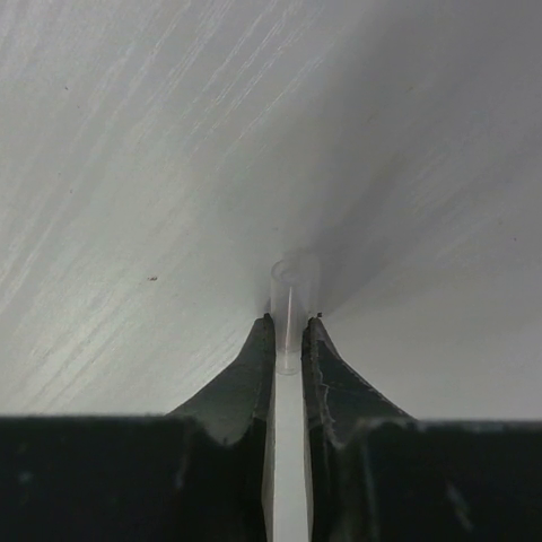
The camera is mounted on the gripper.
To be level with the small translucent tubular cap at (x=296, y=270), the gripper must still advance 1 centimeter.
